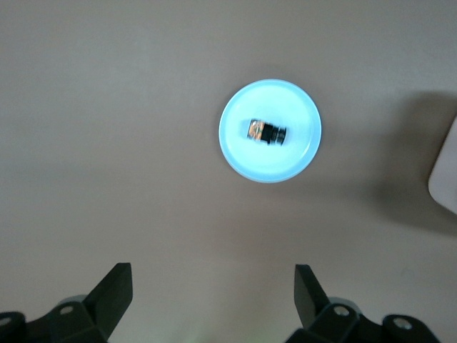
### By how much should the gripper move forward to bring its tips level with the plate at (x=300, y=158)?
about 366 millimeters

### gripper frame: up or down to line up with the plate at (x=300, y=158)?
up

